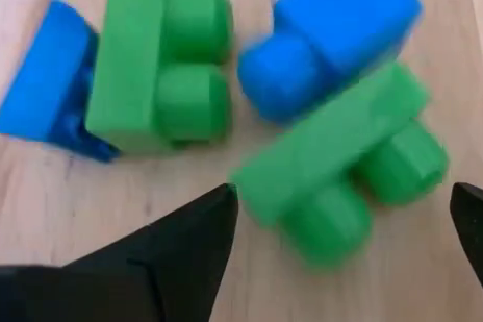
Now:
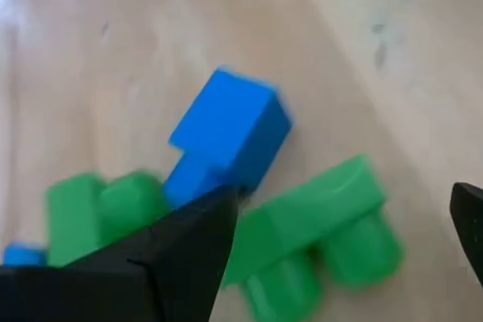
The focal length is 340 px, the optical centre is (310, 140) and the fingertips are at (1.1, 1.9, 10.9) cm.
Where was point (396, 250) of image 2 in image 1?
[442, 156]
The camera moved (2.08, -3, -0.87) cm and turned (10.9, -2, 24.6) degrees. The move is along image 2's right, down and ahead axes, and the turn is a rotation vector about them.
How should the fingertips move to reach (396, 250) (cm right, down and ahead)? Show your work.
Same point in image 1: (442, 156)
Lens distortion: small
With the camera's turn undone = (442, 156) rotated by (-10.9, 2, -24.6) degrees = (465, 160)
Parallax in y = 160 - 250 = -90 px
Pixels from centre = 160 - 140 = 20 px
Depth = (focal length * move down - pixels from centre * move ahead) / parallax = (340 * (-3) - 20 * (-0.87)) / (-90) = (-1020 - (-17.4)) / (-90) = -1002.6 / (-90) = 11.1 cm
Right of the camera = (x - centre x) * depth / focal length = (396 - 310) * 11.1 / 340 = 2.8 cm
Down from the camera = (y - centre y) * depth / focal length = (250 - 140) * 11.1 / 340 = 3.6 cm
Offset = (right, down, depth) - fingertips = (2.8, 3.6, 11.1) - (1.1, 1.9, 10.9) = (1.7, 1.7, 0.2) cm
Between the fingers? maybe
